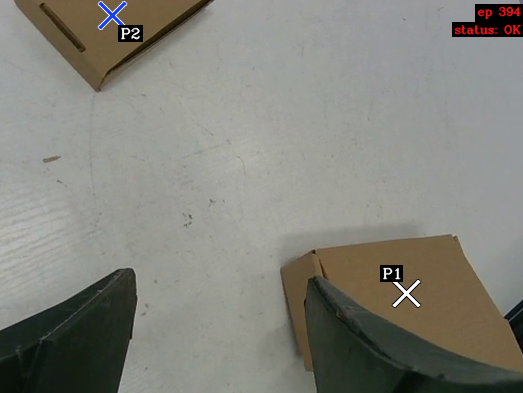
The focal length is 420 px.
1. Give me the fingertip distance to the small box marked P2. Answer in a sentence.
The gap is 0.252m.
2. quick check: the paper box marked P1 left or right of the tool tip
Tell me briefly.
Right.
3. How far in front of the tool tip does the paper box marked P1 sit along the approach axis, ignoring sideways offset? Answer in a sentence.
The paper box marked P1 is 0.110m ahead.
